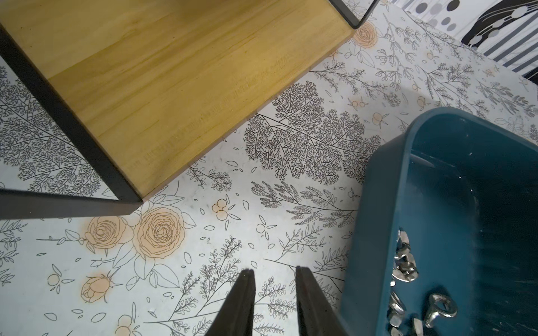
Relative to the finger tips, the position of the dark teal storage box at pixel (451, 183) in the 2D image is higher.
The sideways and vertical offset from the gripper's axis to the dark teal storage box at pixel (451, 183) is 0.205 m right and 0.023 m down.
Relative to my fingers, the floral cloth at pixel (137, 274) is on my left.
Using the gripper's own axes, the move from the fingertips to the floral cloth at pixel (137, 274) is 0.106 m left, 0.049 m down and 0.035 m forward.
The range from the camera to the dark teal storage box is 0.214 m.
